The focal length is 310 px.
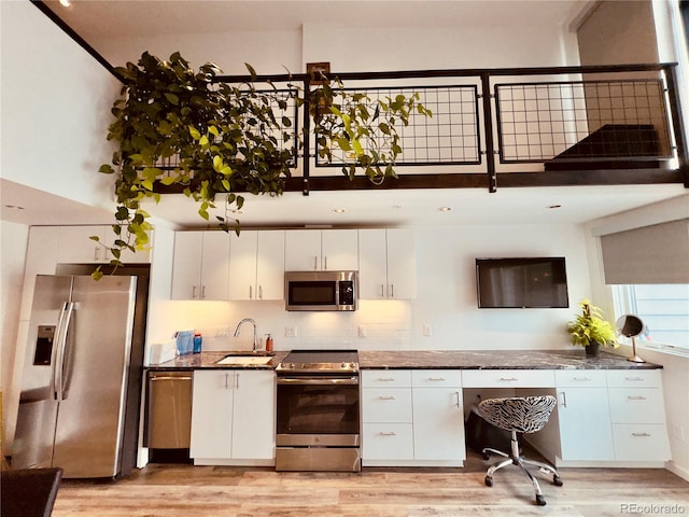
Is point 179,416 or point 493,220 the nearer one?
point 179,416

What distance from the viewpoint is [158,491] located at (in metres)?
2.52

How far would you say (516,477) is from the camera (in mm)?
2676

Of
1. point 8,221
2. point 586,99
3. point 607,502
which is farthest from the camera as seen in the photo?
point 586,99

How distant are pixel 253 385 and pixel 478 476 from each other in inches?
83.6

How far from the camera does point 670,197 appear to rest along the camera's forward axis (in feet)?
8.57

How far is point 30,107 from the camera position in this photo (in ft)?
6.37

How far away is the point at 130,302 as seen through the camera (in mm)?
2770

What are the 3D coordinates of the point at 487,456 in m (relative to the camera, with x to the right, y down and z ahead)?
(1.37, 1.90, 3.01)

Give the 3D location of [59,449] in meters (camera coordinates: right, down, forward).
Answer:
(-2.36, 1.58, 2.59)

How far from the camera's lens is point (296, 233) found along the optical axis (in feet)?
11.1

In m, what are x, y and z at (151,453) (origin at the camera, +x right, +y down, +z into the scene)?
(-1.82, 1.84, 2.95)

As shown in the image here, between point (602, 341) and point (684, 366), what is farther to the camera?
point (602, 341)

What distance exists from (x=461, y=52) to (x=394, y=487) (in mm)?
4759

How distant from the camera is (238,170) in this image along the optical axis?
94.8 inches

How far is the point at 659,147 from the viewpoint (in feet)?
8.86

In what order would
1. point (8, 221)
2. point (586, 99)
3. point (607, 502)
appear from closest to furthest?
point (607, 502) < point (8, 221) < point (586, 99)

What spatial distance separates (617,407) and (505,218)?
6.43 ft

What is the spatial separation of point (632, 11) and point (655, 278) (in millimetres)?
2591

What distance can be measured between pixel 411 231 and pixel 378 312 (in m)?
1.01

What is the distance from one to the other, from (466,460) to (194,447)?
2525 mm

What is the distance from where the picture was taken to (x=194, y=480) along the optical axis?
105 inches

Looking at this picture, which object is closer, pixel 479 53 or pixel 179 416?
pixel 179 416
